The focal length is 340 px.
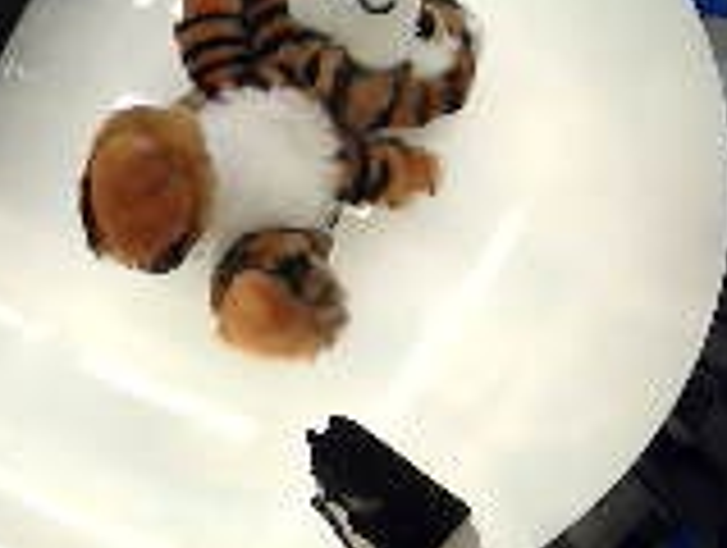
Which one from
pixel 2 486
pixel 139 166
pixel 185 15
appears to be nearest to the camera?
pixel 139 166

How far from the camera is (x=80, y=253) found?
12.6 cm

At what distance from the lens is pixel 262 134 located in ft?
0.310

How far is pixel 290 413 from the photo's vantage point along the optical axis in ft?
0.579

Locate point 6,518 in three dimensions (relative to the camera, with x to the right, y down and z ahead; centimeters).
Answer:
(-25.1, 19.3, 12.4)

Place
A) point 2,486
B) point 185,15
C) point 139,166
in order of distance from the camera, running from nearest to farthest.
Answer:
point 139,166, point 185,15, point 2,486

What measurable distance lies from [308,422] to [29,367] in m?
0.163

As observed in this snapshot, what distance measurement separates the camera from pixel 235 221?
0.096 metres

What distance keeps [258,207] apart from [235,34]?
0.197ft

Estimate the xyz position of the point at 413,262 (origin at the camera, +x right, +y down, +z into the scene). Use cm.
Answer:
(2.6, -0.6, 18.2)

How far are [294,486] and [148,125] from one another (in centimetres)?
20.8

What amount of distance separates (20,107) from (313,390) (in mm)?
215

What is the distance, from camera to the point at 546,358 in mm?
228

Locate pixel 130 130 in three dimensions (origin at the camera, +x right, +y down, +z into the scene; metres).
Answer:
(-0.042, -0.029, 0.053)

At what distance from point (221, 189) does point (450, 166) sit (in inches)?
4.95

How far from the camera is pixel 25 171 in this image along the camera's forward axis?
109 millimetres

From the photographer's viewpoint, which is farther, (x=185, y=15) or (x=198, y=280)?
(x=198, y=280)

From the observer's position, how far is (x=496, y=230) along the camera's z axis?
195 millimetres

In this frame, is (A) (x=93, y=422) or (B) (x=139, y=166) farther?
(A) (x=93, y=422)

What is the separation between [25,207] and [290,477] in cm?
21.4

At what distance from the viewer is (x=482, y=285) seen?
19.8 cm

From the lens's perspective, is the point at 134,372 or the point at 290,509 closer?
the point at 134,372

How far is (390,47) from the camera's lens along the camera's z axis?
0.309 feet
